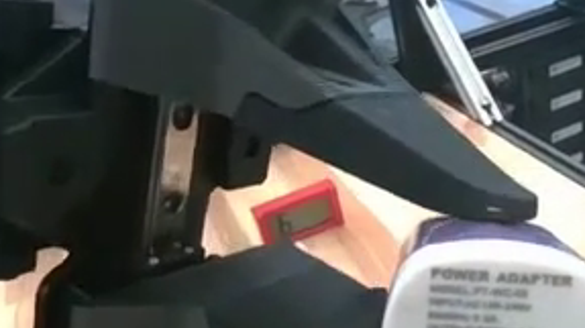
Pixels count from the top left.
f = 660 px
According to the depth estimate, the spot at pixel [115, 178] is 15.1 centimetres from the camera.
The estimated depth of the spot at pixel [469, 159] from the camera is 11.9 centimetres.
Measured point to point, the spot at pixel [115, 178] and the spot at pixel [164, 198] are 1.1 centimetres apart.
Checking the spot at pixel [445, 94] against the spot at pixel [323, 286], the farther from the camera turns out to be the spot at pixel [445, 94].
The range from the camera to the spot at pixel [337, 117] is 12.0 centimetres.
